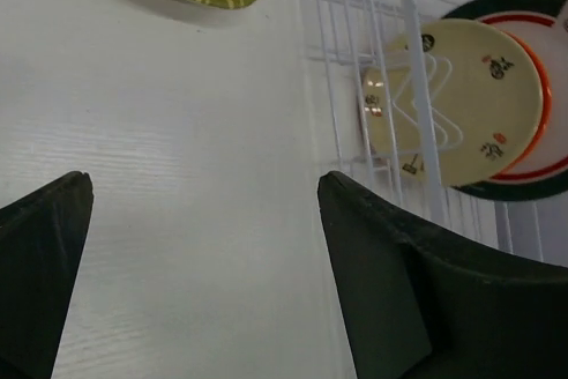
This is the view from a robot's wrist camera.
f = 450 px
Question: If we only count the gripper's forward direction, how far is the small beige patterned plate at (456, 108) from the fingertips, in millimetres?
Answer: Still 186 millimetres.

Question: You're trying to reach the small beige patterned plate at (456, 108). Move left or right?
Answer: Looks like right.

